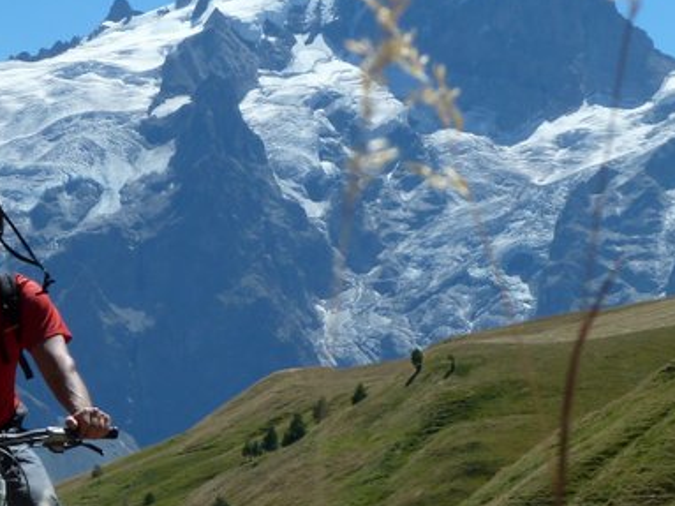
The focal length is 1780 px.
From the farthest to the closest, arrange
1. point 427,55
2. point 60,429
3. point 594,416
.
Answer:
point 594,416, point 60,429, point 427,55

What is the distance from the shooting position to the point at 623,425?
66733 mm

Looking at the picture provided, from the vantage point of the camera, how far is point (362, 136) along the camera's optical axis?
3162mm

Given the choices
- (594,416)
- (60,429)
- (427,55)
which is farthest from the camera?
(594,416)

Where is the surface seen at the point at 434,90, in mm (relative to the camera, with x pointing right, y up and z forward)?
(165, 277, 3059)

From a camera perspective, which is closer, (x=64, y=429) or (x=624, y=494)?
(x=64, y=429)

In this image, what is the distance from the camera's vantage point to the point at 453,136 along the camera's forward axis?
127 inches

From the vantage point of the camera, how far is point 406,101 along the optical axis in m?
3.76

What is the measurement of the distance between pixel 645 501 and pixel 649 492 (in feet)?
1.58

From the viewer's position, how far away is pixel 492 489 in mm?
73644

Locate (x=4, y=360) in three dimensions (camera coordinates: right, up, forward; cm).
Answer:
(-178, -57, 948)

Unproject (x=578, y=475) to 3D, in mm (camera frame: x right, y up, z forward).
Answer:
(8560, -7883, 63656)

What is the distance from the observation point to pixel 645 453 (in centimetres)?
6154

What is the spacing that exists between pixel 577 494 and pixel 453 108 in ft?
196

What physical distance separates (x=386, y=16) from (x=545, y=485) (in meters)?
58.2

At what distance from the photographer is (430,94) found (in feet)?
9.98

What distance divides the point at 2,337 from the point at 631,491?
51521 mm

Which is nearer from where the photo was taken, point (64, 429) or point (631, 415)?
point (64, 429)

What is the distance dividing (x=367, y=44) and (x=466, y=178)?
40 centimetres

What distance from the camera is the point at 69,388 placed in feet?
31.0

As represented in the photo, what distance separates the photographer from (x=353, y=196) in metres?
3.10

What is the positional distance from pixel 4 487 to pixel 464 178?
5.87 m
